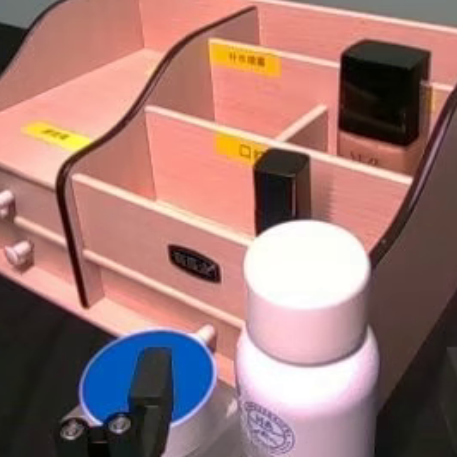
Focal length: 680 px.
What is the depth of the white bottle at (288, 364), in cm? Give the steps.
True span ~ 4.1 cm
Edge pixels: (235, 368), (378, 359)
Apparent span = sqrt((378 - 235)**2 + (368 - 359)**2) = 143 px
Distance from the camera = focal length * true span / apparent span = 680 * 4.1 / 143 = 19.5 cm
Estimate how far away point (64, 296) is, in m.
0.39
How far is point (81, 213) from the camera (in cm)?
34.6
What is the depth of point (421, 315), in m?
0.34
